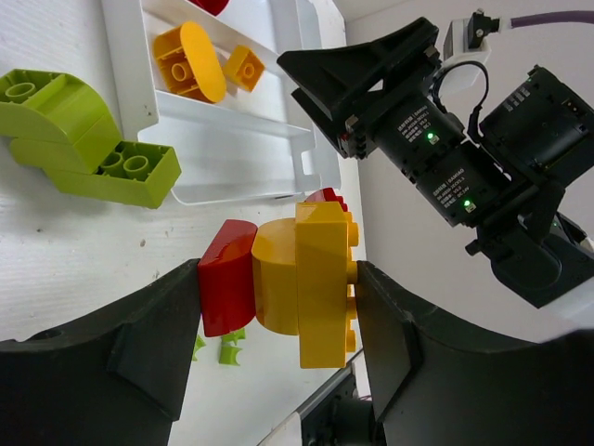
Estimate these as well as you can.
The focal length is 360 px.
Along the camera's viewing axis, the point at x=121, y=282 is 0.245 metres out.
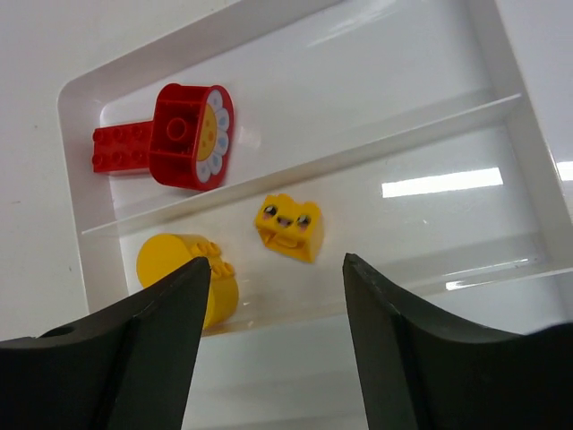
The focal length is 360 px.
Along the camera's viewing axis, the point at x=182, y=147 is 0.200 metres out.
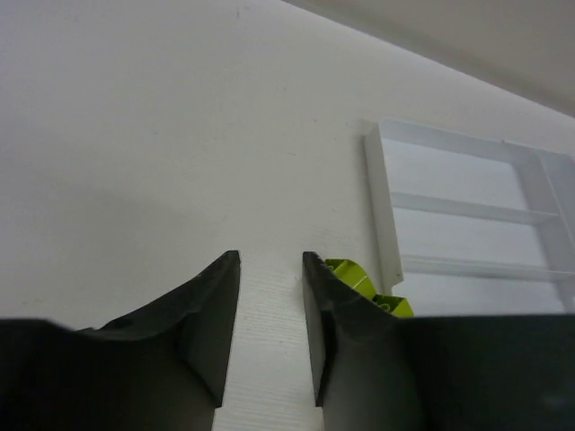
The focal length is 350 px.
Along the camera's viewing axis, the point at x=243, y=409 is 0.286 metres out.
